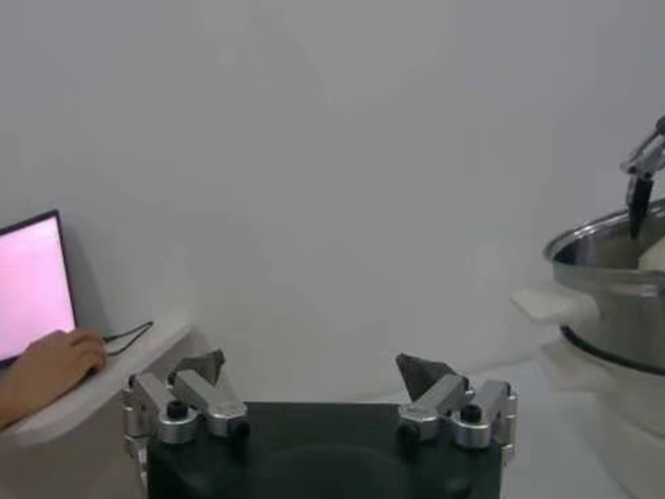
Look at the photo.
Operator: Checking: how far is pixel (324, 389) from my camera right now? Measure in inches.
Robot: I'd say 29.4 in.
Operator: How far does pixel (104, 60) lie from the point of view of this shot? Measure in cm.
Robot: 70.3 cm.
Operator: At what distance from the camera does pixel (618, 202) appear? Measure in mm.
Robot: Its depth is about 670 mm.
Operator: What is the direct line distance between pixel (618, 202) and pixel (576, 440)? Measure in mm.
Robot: Just about 352 mm.
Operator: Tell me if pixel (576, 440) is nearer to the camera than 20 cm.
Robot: no
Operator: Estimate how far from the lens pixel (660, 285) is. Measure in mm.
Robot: Somewhere near 302 mm.
